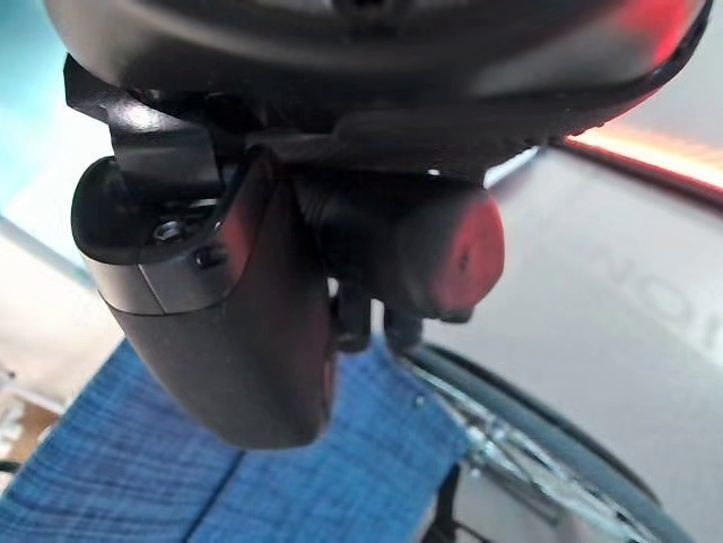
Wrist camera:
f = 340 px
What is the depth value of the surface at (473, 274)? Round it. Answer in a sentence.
Looking through the camera, the surface at (473, 274) is about 8 centimeters away.
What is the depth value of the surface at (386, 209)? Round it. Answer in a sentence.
Looking through the camera, the surface at (386, 209) is about 8 centimeters away.
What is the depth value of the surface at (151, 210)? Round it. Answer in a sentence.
Looking through the camera, the surface at (151, 210) is about 6 centimeters away.
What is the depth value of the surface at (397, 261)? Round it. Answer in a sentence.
Looking through the camera, the surface at (397, 261) is about 8 centimeters away.
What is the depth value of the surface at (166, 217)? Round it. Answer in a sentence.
Looking through the camera, the surface at (166, 217) is about 6 centimeters away.
